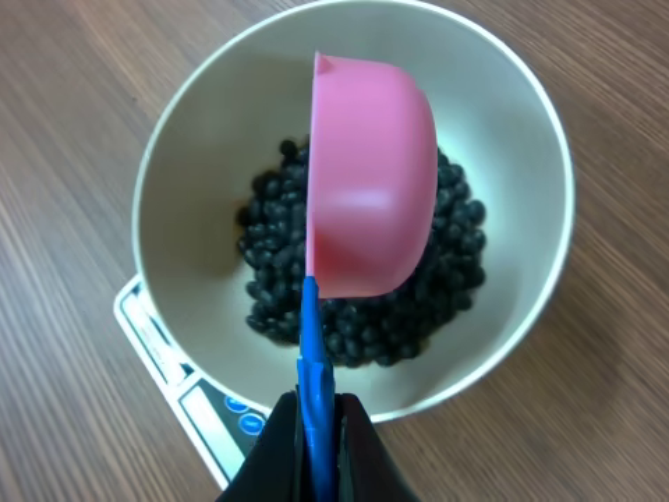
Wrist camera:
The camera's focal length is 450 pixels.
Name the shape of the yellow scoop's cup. Rounded cup, but it's pink, not yellow.
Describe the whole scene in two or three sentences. A pale round bowl with a heap of small dark pieces sits on a brown wood-grain surface, partly covering a device with a light-coloured frame and blue oval markings. A pink scoop on a blue handle is held above the bowl by a dark gripper at the bottom of the view.
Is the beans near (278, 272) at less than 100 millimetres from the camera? No.
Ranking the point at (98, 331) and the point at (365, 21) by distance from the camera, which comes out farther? For the point at (98, 331) versus the point at (365, 21), the deeper object is the point at (98, 331).
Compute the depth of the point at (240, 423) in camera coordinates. The distance from the camera to the point at (240, 423) comes out to 243 millimetres.
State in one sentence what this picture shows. A gripper holds a pink cup-shaped scoop with a blue handle over a pale bowl of small dark, bean-like pieces on a wood-grain surface.
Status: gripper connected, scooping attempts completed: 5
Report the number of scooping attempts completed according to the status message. The status message reports 5 completed scooping attempts.
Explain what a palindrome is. A palindrome is a word or phrase that reads the same forwards and backwards, such as "level".
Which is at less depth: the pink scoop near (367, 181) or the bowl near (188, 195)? Of the pink scoop near (367, 181) and the bowl near (188, 195), the one in front from the camera's view is the pink scoop.
